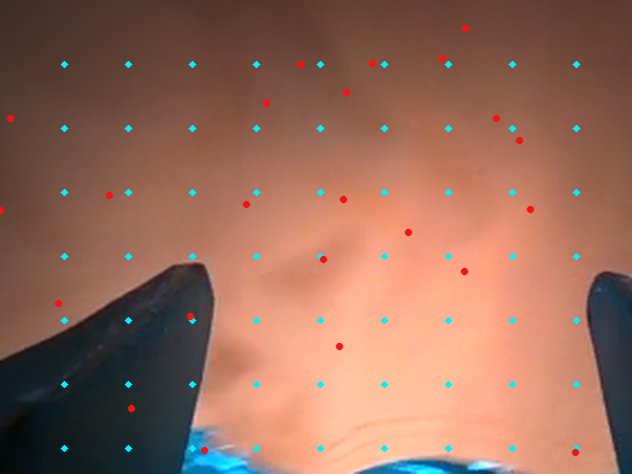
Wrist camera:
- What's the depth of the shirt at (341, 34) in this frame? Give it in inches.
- 7.3 in from the camera.
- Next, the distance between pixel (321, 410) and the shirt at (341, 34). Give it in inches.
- My estimate is 5.0 in.
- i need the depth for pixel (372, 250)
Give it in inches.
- Somewhere near 8.8 in.
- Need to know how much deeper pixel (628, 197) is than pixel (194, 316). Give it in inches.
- That's about 2.2 in.
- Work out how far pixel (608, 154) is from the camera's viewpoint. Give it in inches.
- Roughly 7.7 in from the viewpoint.
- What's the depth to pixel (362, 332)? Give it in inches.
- Pixel (362, 332) sits about 9.6 in away.
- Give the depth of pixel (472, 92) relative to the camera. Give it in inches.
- 7.5 in or so.
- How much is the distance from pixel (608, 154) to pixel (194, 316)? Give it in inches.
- Close to 4.1 in.
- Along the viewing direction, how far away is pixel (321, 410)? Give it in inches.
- About 10.6 in.
